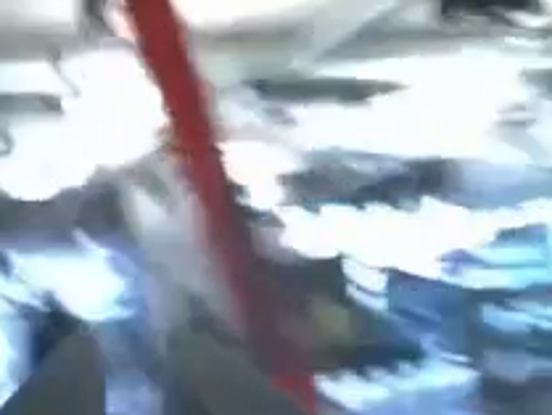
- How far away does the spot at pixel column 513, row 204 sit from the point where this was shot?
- About 13.0 ft.
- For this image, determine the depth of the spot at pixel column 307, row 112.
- About 12.5 ft.
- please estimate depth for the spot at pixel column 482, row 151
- About 13.1 ft.
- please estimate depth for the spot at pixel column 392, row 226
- About 12.6 ft.
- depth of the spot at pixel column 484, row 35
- About 13.2 ft.
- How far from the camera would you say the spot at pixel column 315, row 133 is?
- About 12.4 ft.
